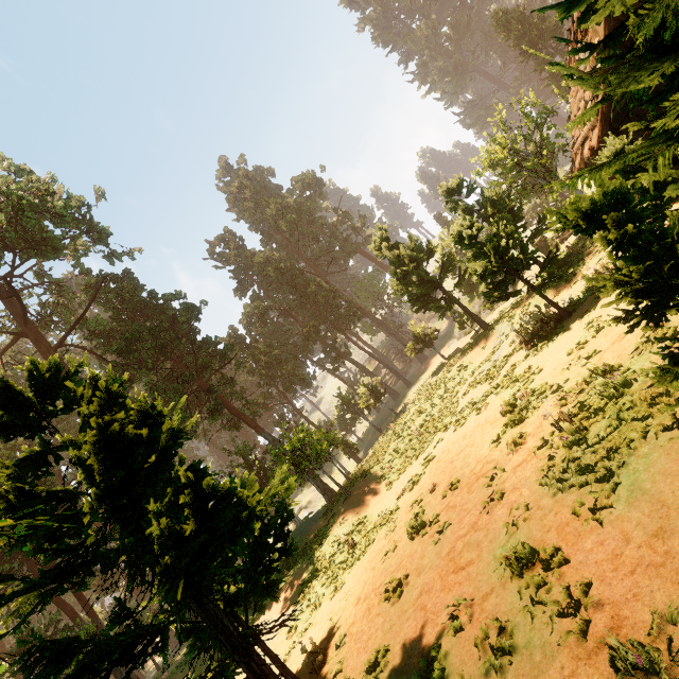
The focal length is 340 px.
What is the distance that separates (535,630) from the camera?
187 inches

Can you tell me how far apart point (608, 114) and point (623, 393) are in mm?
9673

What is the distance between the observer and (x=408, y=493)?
13883 millimetres

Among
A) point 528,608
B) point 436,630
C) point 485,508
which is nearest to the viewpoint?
point 528,608

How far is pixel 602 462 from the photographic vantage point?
5.96 m

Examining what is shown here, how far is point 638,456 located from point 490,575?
331 cm

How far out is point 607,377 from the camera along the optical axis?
812 centimetres

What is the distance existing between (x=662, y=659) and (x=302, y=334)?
42516 mm

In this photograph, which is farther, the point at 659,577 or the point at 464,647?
the point at 464,647

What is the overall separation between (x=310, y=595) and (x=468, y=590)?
9941 millimetres

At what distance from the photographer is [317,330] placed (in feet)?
149

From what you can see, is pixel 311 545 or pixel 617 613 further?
pixel 311 545

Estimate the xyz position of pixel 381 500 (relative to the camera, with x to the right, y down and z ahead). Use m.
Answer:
(2.09, 8.01, 16.92)

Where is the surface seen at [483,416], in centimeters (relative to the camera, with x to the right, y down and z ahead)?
(571, 306, 1348)

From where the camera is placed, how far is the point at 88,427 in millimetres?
5734

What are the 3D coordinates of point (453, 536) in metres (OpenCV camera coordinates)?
(2.83, 4.89, 8.43)

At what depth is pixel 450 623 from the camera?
6.24 metres

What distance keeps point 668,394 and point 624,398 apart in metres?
1.08

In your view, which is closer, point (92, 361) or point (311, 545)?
point (311, 545)

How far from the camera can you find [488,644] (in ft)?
16.7

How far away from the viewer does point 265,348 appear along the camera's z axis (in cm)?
4397

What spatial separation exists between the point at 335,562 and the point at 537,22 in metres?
58.7

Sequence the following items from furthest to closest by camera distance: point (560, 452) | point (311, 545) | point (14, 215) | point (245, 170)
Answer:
1. point (245, 170)
2. point (14, 215)
3. point (311, 545)
4. point (560, 452)
